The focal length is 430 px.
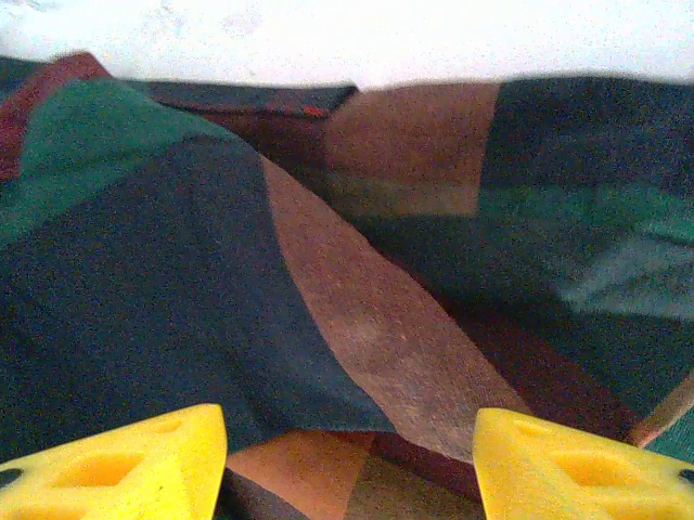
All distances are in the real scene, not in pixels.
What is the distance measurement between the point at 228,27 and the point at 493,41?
10.4 centimetres

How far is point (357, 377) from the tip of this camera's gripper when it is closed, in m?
0.034

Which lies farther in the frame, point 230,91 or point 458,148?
point 230,91

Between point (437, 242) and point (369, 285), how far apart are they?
0.029 m

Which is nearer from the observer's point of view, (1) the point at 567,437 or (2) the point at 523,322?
(1) the point at 567,437

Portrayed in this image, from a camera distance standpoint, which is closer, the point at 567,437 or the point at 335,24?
the point at 567,437

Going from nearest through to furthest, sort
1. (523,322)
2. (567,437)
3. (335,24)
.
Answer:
1. (567,437)
2. (523,322)
3. (335,24)

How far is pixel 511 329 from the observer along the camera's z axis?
13.2cm

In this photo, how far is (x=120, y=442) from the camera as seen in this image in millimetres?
72

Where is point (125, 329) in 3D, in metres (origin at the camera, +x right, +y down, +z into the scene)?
(-0.079, 0.024, 0.150)

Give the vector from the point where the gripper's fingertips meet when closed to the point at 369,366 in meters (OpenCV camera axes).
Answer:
(0.006, -0.006, 0.032)

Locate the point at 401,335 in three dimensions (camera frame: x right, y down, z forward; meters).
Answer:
(0.016, 0.021, 0.123)

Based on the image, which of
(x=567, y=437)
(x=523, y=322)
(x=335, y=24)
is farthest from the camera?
(x=335, y=24)

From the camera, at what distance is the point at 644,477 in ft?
0.204

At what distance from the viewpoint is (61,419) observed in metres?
0.155

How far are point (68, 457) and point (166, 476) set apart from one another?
16 millimetres

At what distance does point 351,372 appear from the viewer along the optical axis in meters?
0.127

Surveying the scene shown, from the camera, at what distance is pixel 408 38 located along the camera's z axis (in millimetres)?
149

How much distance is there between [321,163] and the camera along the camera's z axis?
0.149 meters

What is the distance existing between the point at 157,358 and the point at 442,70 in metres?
0.141

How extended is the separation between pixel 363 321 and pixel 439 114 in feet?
0.230

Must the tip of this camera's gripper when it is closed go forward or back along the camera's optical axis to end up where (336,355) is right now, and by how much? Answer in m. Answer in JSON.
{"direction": "forward", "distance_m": 0.035}

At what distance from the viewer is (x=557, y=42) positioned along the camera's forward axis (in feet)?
0.442

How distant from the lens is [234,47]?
0.171m

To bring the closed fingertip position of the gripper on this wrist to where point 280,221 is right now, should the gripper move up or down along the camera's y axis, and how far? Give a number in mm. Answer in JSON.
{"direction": "up", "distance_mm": 49}

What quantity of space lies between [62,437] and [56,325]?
41 mm

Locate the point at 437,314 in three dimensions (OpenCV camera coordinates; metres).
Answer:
(0.026, 0.015, 0.124)
